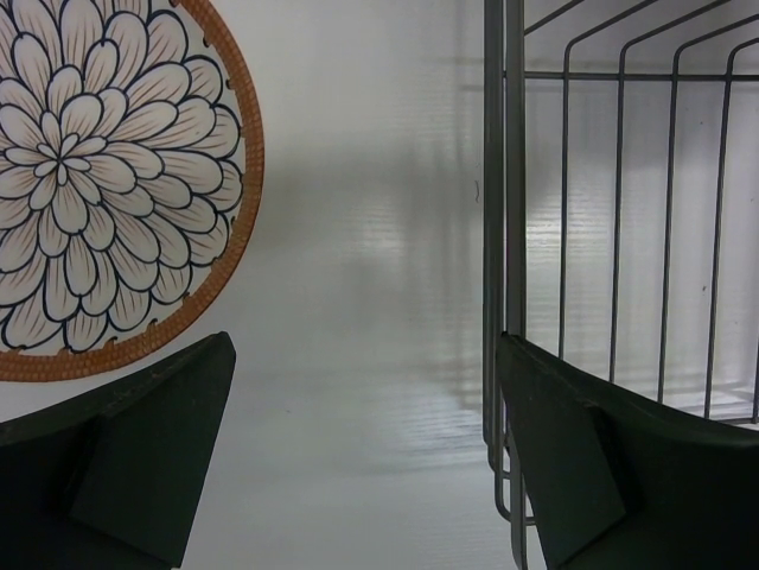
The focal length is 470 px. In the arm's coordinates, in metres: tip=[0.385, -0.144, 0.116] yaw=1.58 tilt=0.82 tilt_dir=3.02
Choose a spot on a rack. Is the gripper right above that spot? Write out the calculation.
Rack: at (728, 23)
Where the gripper would land: (344, 308)
Error right in the image ≈ 0.213 m
Error up in the image ≈ 0.155 m
Image right, in the arm's axes = (cos(yaw), sin(yaw)) = (cos(1.58), sin(1.58)) = (-0.009, 1.000)
Image up, in the arm's axes = (-sin(yaw), cos(yaw)) = (-1.000, -0.009)
Move = error right × image right + error up × image up = 0.213 × (-0.009, 1.000) + 0.155 × (-1.000, -0.009) = (-0.157, 0.212) m
Goal = tip + move = (0.385, -0.144) + (-0.157, 0.212) = (0.228, 0.068) m
Distance to move = √((-0.157)² + 0.212²) = 0.264 m
Lined up (within 0.02 m)? 0.264 ≥ 0.02, so no
